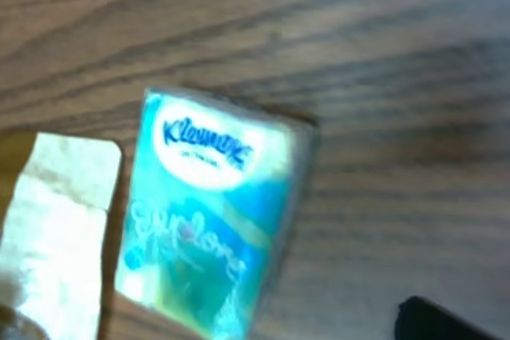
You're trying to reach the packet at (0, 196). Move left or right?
Left.

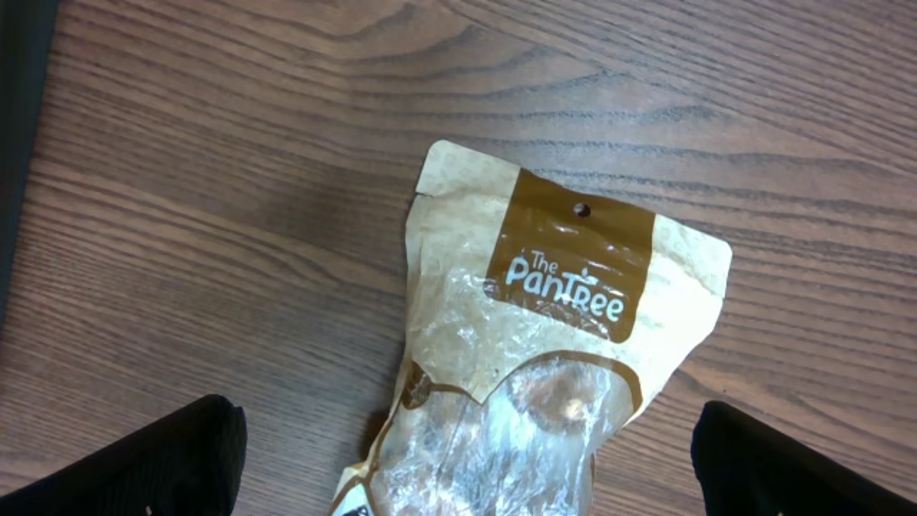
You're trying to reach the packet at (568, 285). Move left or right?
Right.

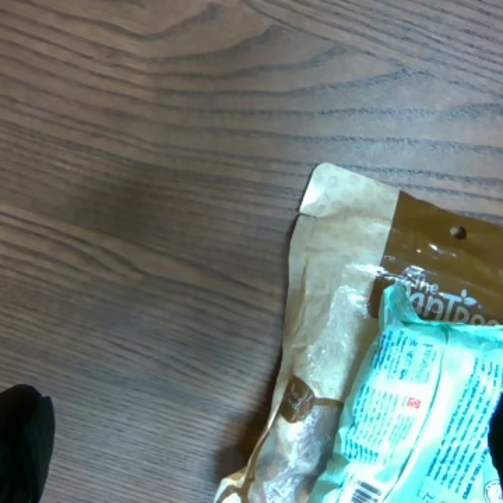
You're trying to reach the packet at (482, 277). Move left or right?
Right.

